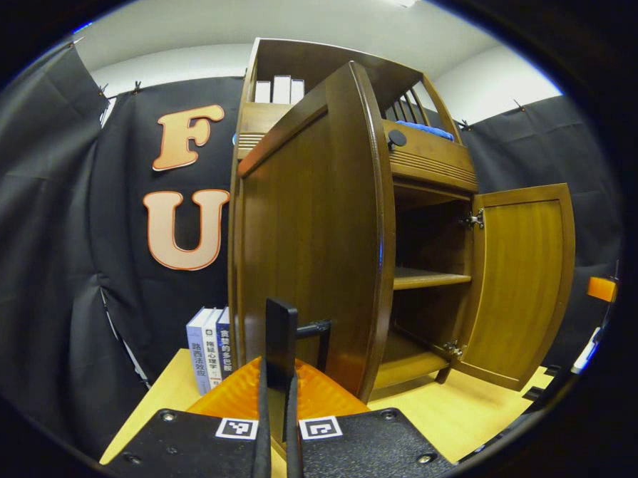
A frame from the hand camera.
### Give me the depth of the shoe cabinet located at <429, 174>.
432 millimeters

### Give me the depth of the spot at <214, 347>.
425 millimeters

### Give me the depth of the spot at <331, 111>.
153 millimeters

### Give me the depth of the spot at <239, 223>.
342 millimeters

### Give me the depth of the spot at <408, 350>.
632 millimeters

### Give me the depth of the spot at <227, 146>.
700 millimeters

